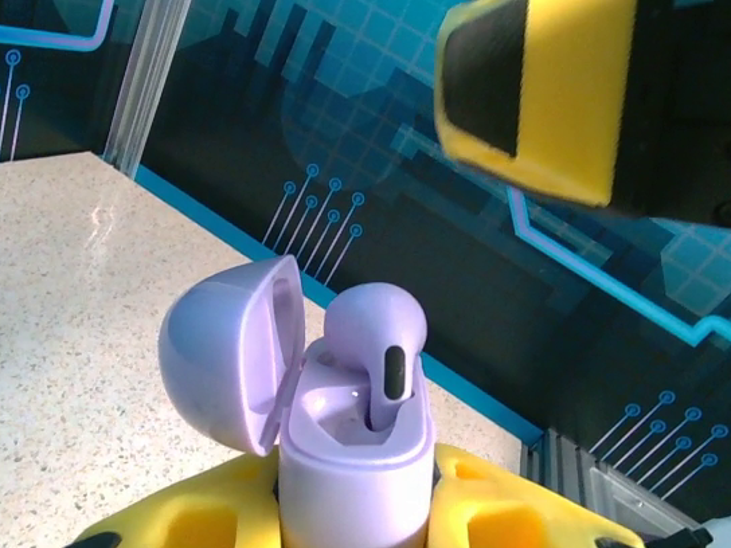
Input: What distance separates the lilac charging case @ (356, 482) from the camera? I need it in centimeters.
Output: 5.9 centimeters or so.
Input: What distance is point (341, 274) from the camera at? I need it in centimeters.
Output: Depth: 74.2 centimeters.
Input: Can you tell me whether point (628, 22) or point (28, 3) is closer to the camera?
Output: Point (628, 22) is nearer the lens.
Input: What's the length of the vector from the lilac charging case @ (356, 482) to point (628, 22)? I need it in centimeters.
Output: It's about 11.1 centimeters.
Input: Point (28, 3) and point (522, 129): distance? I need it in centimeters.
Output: Just about 62.7 centimeters.
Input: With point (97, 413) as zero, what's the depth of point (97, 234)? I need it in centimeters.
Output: It's 18.2 centimeters deeper.
